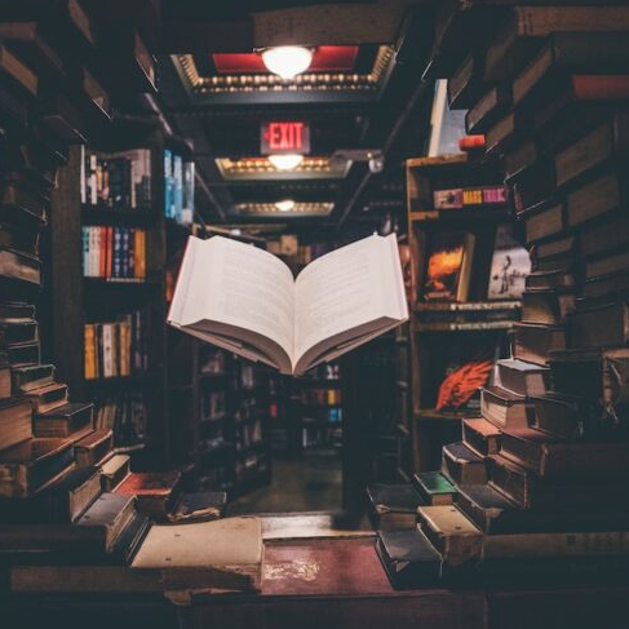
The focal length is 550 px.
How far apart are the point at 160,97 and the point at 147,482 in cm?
317

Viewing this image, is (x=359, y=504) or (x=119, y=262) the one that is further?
(x=359, y=504)

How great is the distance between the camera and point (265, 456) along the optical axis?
478 centimetres

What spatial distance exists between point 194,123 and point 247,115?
496mm

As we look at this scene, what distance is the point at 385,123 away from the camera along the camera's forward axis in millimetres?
4274

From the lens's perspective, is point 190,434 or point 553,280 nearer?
point 553,280

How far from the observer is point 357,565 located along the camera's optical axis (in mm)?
1036

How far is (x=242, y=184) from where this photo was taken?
6.07 metres

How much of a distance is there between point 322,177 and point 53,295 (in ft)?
14.3

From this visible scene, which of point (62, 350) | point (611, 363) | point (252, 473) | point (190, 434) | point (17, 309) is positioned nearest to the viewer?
point (611, 363)

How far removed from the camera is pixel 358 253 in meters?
1.06

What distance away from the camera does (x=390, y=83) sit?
3.55m

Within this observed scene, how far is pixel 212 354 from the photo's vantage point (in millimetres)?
4103

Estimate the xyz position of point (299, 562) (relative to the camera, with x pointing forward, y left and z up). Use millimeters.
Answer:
(1047, 30, -465)

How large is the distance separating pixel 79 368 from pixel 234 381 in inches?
84.7

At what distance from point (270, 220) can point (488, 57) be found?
24.3 feet

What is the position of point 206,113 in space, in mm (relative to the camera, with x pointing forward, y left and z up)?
(3830, 782, 1451)

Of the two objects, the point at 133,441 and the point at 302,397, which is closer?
the point at 133,441

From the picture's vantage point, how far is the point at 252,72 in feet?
11.7

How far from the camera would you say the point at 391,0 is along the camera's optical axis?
100 cm

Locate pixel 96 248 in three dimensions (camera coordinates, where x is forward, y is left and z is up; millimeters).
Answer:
(2626, 1075, 325)

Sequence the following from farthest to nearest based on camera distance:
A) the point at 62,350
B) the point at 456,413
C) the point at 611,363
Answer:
the point at 456,413, the point at 62,350, the point at 611,363

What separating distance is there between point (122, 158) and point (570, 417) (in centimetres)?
249
